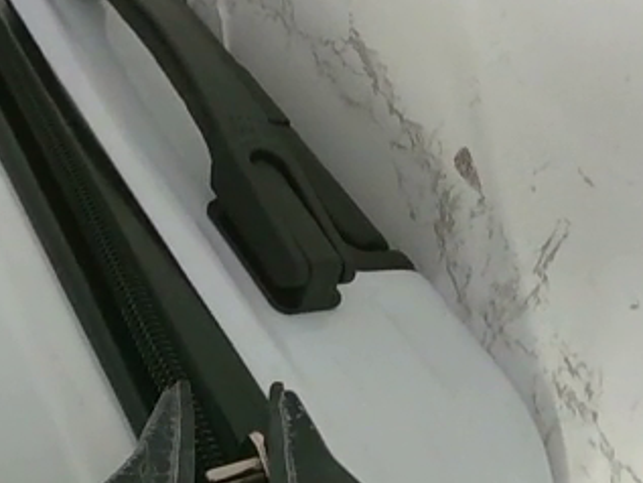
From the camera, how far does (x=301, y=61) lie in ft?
1.042

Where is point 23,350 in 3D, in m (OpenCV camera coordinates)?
(-0.063, 0.023, 0.160)

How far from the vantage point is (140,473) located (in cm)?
9.8

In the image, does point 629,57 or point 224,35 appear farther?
point 224,35

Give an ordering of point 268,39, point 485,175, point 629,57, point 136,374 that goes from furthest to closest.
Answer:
point 268,39
point 485,175
point 629,57
point 136,374

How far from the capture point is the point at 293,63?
321 millimetres

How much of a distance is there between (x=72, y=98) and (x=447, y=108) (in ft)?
0.391

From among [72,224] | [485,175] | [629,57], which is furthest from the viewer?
[485,175]

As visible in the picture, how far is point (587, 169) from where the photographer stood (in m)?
0.231

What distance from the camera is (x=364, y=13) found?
0.292 metres

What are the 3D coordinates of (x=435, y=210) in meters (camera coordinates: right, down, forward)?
(0.037, -0.010, 0.270)

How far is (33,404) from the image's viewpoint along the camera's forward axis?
15.2 cm

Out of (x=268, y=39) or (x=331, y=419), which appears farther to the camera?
(x=268, y=39)

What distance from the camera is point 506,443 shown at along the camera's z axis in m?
0.222

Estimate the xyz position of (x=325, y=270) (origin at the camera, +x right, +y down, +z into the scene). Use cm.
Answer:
(0.1, 0.8, 21.0)

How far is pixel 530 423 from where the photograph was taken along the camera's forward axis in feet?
0.771

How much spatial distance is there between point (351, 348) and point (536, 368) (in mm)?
68

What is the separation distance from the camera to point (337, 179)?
304 millimetres

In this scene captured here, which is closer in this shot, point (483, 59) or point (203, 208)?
point (203, 208)

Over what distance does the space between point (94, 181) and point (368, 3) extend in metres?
0.135

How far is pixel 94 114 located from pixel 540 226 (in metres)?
0.136

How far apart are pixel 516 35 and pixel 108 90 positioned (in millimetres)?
127

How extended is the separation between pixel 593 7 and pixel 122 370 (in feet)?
0.527
